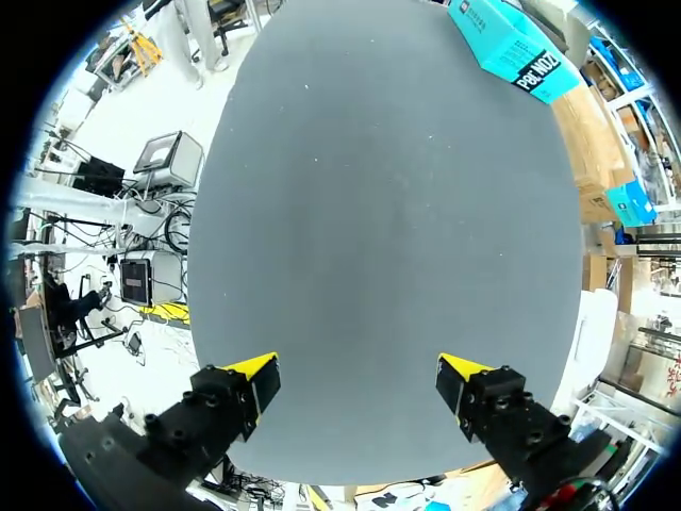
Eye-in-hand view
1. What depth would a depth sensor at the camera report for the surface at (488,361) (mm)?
I'd say 270 millimeters.
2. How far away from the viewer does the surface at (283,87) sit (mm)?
Around 234 millimeters.
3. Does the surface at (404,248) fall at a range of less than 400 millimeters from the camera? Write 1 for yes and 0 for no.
1
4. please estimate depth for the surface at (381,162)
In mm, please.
248 millimeters from the camera.
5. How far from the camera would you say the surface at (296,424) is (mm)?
It's about 251 millimeters away.
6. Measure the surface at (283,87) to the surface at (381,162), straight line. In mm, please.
That's roughly 195 millimeters.
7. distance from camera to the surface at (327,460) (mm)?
Maybe 256 millimeters.
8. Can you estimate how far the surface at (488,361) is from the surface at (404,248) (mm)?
214 millimeters
